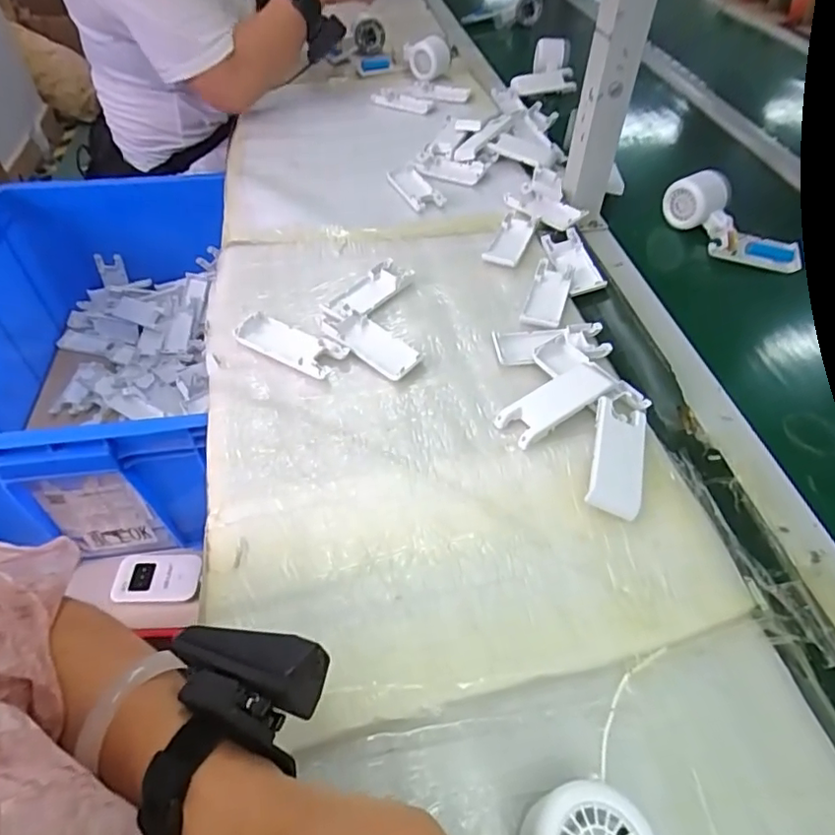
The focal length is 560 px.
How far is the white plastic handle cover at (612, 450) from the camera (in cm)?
43.6
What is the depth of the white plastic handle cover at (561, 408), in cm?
47.1
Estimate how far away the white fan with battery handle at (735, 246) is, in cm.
66.3
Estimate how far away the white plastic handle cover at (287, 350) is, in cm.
52.3
